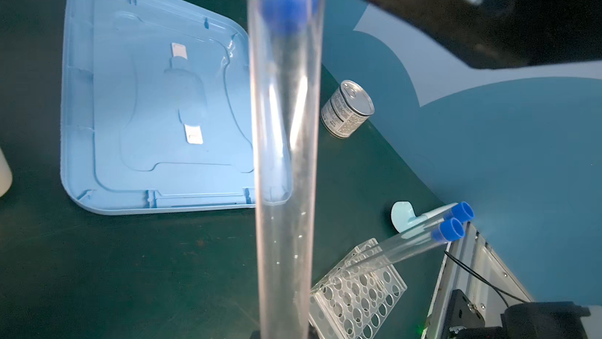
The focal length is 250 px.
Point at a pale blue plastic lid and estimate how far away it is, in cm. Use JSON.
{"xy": [157, 56], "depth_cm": 32.8}
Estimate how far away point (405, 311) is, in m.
0.356
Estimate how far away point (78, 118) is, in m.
0.243
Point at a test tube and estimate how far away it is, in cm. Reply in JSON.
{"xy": [409, 242], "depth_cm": 24.5}
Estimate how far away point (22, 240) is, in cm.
19.2
